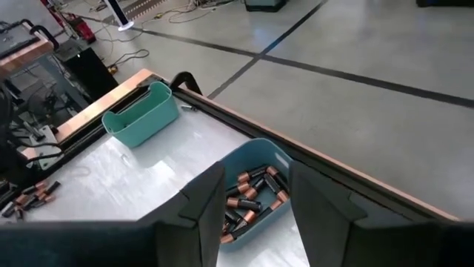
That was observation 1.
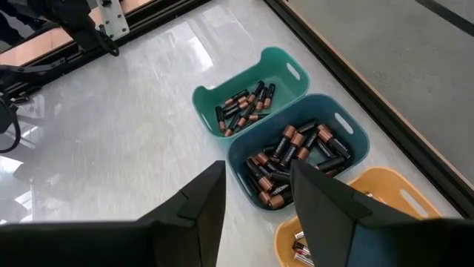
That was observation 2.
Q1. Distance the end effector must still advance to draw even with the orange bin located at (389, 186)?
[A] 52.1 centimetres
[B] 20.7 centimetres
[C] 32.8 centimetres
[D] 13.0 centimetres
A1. [D]

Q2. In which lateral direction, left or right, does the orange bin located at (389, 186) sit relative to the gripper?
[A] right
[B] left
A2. [A]

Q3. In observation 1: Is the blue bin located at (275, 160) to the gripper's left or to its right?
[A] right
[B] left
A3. [A]

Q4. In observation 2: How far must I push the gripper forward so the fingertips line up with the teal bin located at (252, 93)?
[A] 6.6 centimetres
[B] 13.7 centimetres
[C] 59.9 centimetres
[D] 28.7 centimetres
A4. [D]

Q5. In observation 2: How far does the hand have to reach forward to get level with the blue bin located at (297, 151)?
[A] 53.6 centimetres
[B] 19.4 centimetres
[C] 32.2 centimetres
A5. [B]

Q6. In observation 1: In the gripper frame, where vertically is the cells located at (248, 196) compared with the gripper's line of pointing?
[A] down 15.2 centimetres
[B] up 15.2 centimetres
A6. [A]

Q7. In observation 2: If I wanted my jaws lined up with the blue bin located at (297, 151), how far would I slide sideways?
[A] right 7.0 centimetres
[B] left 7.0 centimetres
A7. [A]

